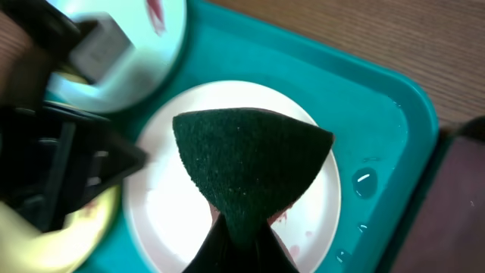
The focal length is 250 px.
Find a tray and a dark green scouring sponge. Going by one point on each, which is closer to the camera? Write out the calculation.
Tray: pixel (364, 102), depth ≈ 20.6 cm
Dark green scouring sponge: pixel (253, 152), depth ≈ 7.8 cm
Comparison: 7.8 < 20.6
Answer: dark green scouring sponge
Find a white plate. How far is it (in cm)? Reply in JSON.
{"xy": [167, 209], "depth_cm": 22.5}
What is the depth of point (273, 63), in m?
0.228
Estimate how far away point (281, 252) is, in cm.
6.4
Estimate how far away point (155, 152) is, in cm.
23.4
